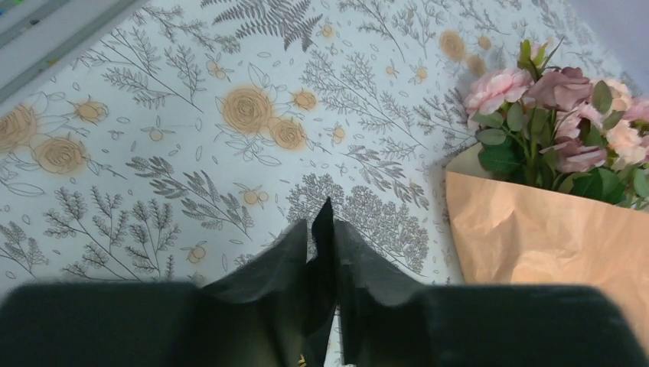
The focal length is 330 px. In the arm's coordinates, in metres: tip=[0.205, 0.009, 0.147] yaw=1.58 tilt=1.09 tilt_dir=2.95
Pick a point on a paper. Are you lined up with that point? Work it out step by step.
Paper: at (537, 236)
Going straight down, the gripper lands at: (264, 236)
Error right in the image ≈ 0.225 m
Error up in the image ≈ 0.000 m
Image right, in the arm's axes = (cos(yaw), sin(yaw)) = (cos(1.58), sin(1.58)) = (-0.009, 1.000)
Image up, in the arm's axes = (-sin(yaw), cos(yaw)) = (-1.000, -0.009)
Move = error right × image right + error up × image up = 0.225 × (-0.009, 1.000) + 0.000 × (-1.000, -0.009) = (-0.002, 0.225) m
Target = tip + move = (0.205, 0.009) + (-0.002, 0.225) = (0.203, 0.234) m
Length of the move = √((-0.002)² + 0.225²) = 0.225 m
Lined up (within 0.02 m)? 0.225 ≥ 0.02, so no
